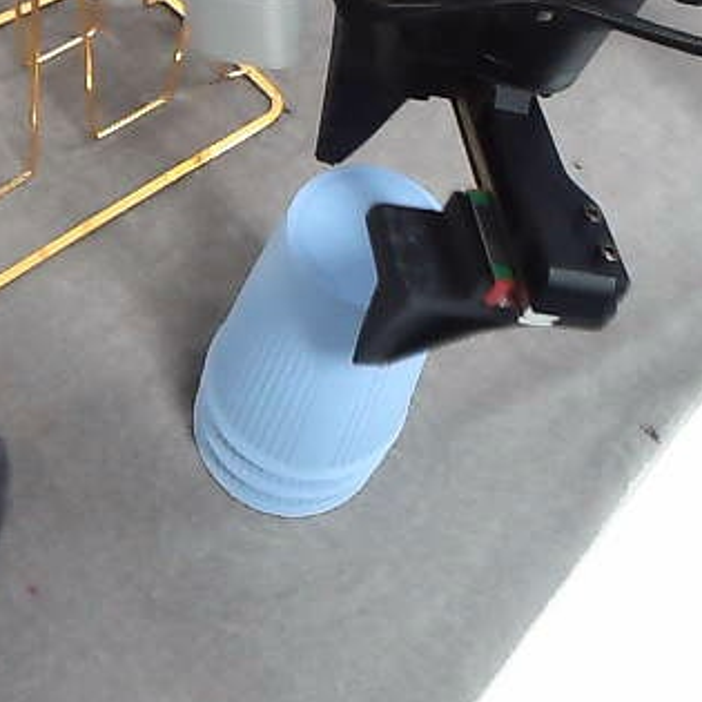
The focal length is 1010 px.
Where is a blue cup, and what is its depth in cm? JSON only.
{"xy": [297, 422], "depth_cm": 35.8}
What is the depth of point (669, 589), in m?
0.443
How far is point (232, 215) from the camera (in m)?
0.494
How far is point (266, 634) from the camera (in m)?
0.388
